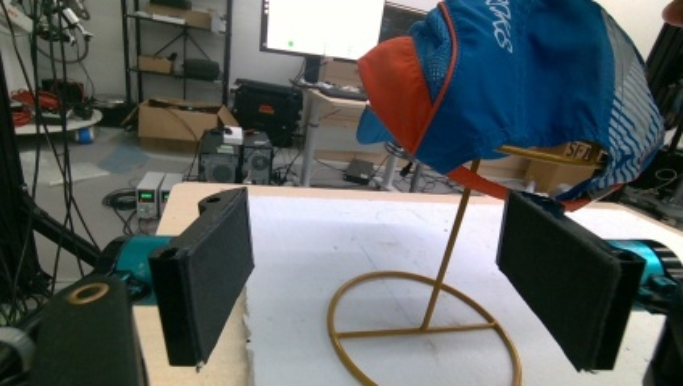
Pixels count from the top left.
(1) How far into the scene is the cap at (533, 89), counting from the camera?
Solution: The depth is 17.3 cm.
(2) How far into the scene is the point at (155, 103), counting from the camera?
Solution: The depth is 254.7 cm.
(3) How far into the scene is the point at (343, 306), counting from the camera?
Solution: The depth is 31.4 cm.
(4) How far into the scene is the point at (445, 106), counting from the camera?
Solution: The depth is 16.1 cm.
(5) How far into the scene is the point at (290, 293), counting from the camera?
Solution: The depth is 31.8 cm.
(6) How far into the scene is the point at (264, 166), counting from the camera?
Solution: The depth is 180.5 cm.
